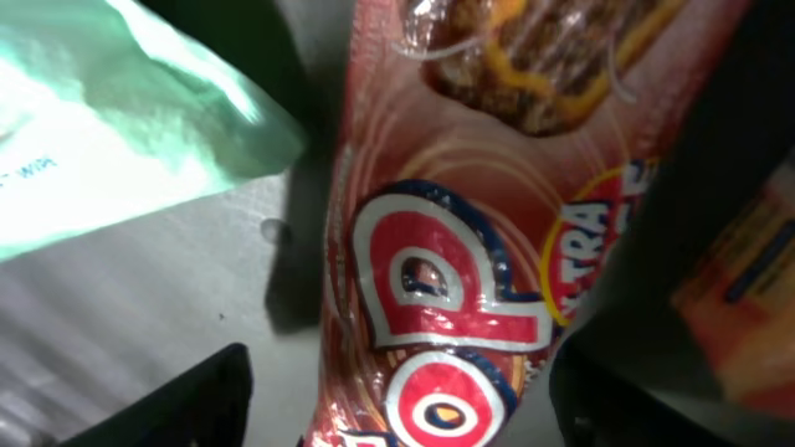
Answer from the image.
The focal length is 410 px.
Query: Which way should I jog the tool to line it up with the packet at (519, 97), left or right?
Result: Right
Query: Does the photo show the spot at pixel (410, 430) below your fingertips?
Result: Yes
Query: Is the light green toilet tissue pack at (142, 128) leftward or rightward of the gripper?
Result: Left
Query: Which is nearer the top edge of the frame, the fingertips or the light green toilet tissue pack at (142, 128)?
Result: The light green toilet tissue pack at (142, 128)
